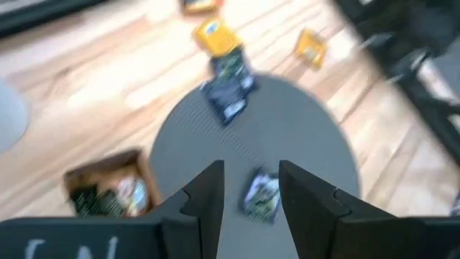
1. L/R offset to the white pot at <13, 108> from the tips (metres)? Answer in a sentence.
To line the gripper up with the white pot at <13, 108>, it needs to move 0.236 m left.
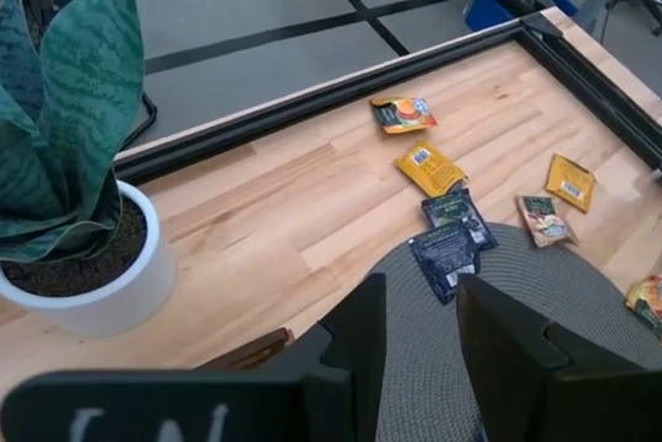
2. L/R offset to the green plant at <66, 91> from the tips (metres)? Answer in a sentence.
To line the gripper up with the green plant at <66, 91>, it needs to move 0.167 m left.
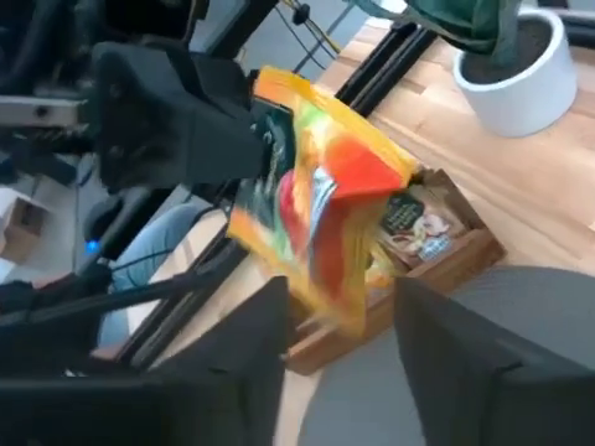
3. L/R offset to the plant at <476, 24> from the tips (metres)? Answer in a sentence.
To line the gripper up with the plant at <476, 24>, it needs to move 0.127 m right.
